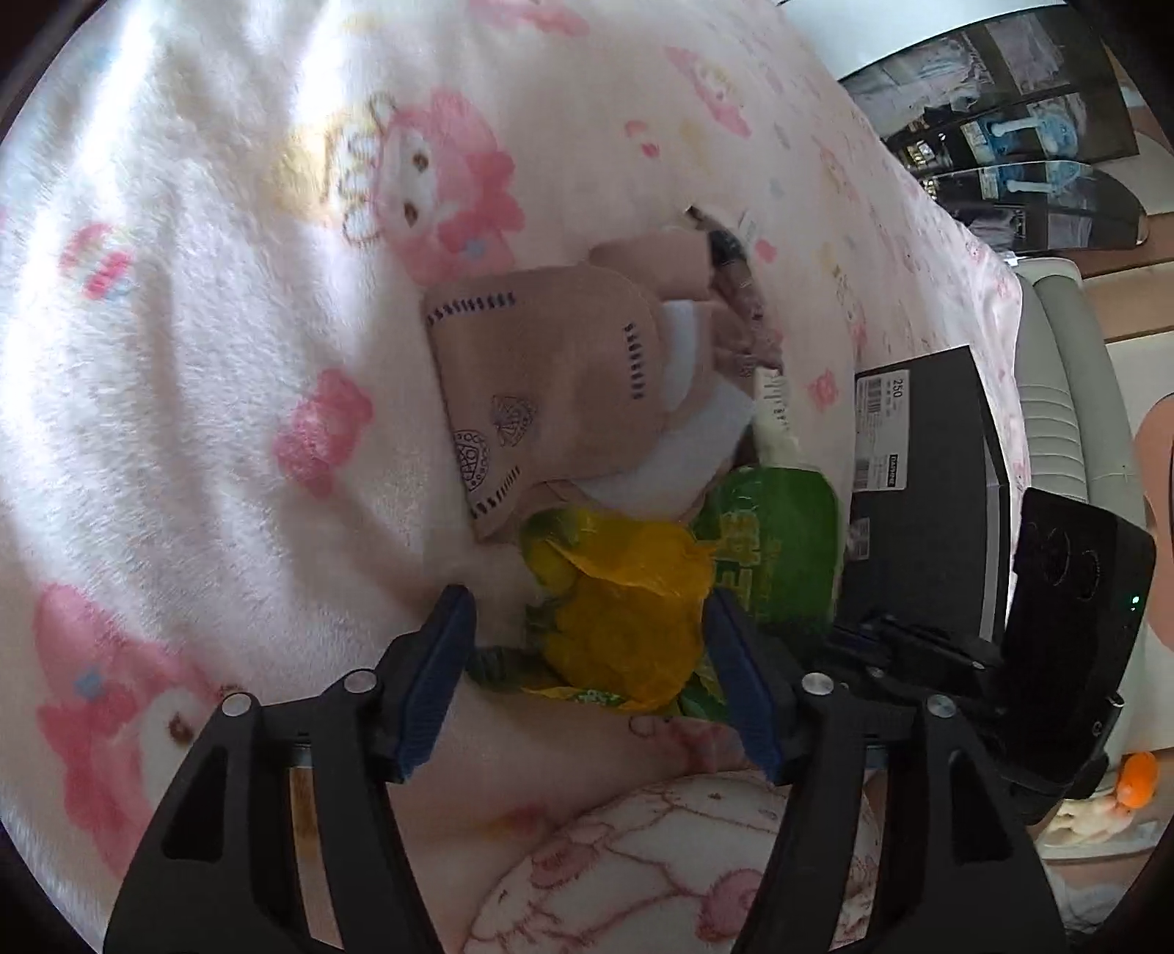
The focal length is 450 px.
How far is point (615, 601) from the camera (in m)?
0.120
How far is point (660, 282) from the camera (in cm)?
15.0
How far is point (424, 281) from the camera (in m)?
0.119
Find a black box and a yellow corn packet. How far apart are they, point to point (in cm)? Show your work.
Black box: at (925, 485), depth: about 24.1 cm
Yellow corn packet: at (625, 625), depth: about 12.0 cm
Offset across the image: about 22.3 cm
Depth offset = 24.1 - 12.0 = 12.1 cm
Straight-line distance = sqrt(offset across the image^2 + depth offset^2) = sqrt(22.3^2 + 12.1^2) = 25.4 cm
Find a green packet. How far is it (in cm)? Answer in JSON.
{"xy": [778, 541], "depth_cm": 14.2}
